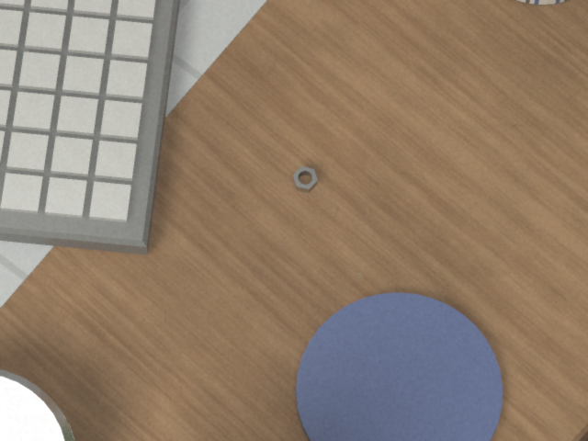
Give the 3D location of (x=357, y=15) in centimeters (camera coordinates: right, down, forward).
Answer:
(2.8, -9.1, 117.6)

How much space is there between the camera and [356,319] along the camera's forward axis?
1122mm

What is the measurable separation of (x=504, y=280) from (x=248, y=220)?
11.3 cm

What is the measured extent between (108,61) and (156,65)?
0.82 inches

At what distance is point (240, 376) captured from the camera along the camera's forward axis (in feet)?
3.66

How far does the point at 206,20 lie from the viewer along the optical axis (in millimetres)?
1173

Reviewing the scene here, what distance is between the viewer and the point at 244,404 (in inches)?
43.79

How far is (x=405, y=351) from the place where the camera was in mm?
1117

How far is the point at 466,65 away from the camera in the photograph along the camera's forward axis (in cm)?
116.8

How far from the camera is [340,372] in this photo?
1113 mm

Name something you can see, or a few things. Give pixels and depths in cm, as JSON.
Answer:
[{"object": "nut", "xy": [305, 172], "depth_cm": 114.6}]

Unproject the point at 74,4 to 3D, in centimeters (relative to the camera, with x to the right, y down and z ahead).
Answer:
(-9.6, -9.5, 115.7)

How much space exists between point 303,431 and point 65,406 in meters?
0.10

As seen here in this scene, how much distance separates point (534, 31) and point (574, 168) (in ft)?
0.22

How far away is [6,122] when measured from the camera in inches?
44.85
